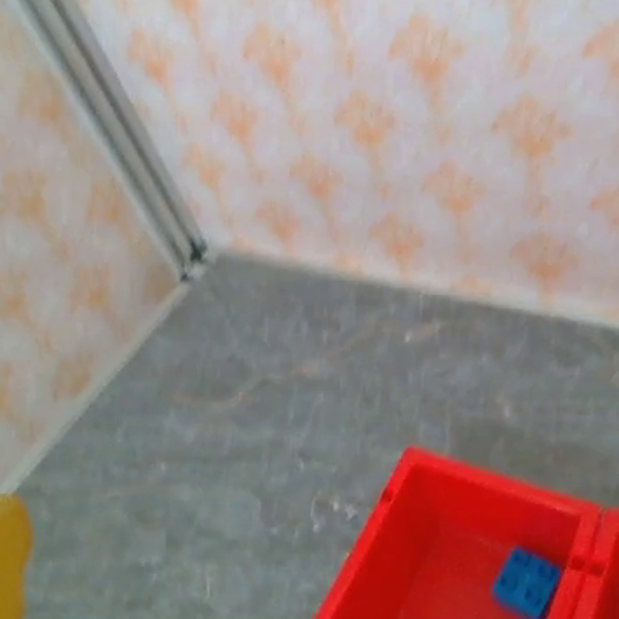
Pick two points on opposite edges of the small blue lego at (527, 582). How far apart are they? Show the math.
Real span ≈ 3.3 cm
Endpoints: (514, 609), (540, 558)
Span in the image = √((540 - 514)² + (609 - 558)²) = 57 px
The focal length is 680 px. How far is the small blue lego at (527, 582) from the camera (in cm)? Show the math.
Depth = focal length · real span / span in the image = 680 · 3.3 / 57 = 39.4 cm
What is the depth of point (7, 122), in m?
0.616
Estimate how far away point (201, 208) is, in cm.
76.8
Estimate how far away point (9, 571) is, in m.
0.088
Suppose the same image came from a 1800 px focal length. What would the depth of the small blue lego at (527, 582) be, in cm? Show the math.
Depth = focal length · real span / span in the image = 1800 · 3.3 / 57 = 104.2 cm
